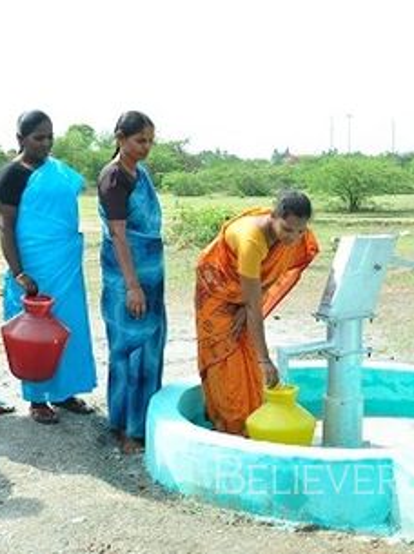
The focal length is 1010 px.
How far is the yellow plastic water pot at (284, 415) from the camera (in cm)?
415.6
